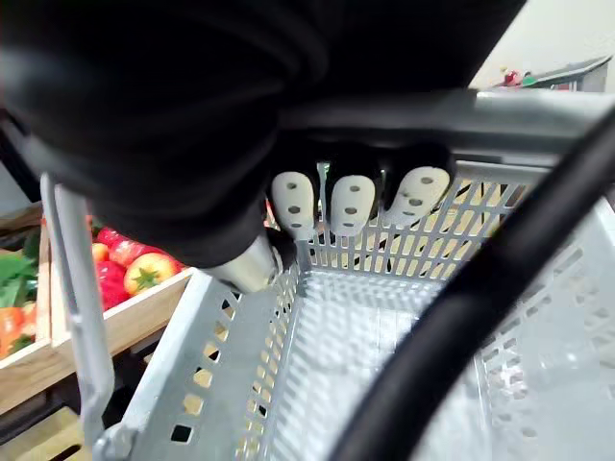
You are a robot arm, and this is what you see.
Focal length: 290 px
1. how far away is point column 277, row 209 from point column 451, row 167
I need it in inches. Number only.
2.1
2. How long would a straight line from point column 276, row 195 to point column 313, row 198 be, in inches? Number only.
0.5
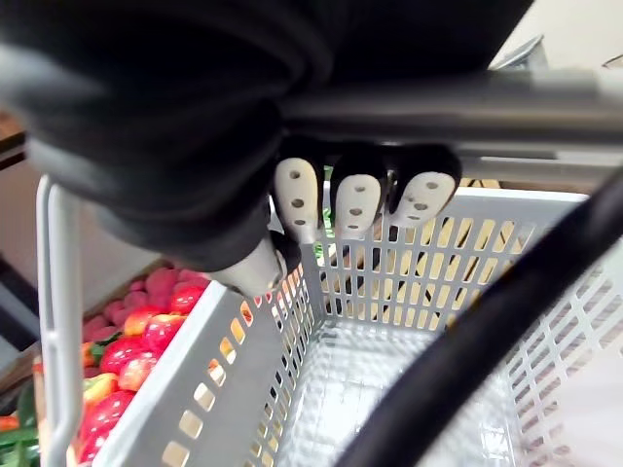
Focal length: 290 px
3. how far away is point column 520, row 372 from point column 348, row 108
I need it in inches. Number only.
12.3
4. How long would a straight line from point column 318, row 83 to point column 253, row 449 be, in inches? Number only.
10.3
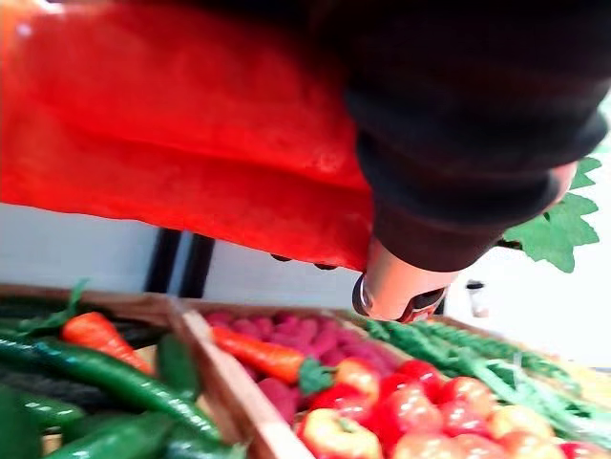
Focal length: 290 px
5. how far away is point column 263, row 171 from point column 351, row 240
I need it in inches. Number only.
1.5
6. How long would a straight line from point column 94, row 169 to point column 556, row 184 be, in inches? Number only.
4.8
